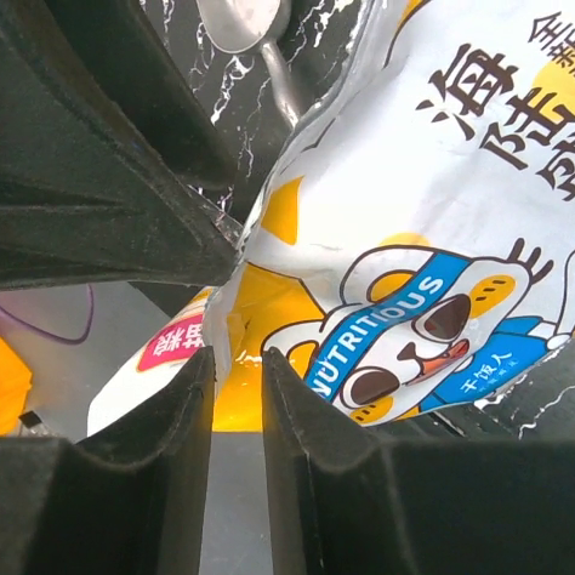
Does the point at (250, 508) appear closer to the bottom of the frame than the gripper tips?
Yes
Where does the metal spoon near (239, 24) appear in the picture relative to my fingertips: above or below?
Above
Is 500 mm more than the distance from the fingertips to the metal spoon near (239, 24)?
Yes
